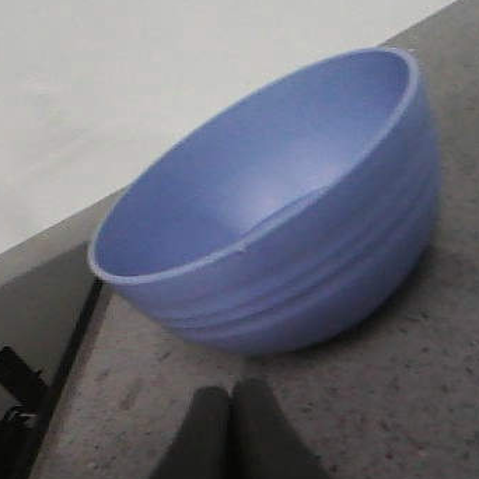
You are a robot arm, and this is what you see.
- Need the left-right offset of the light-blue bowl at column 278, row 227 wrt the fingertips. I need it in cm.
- right: 1.4 cm
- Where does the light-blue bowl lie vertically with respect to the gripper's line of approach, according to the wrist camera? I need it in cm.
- up: 0.5 cm
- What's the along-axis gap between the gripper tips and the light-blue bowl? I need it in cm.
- 9.5 cm
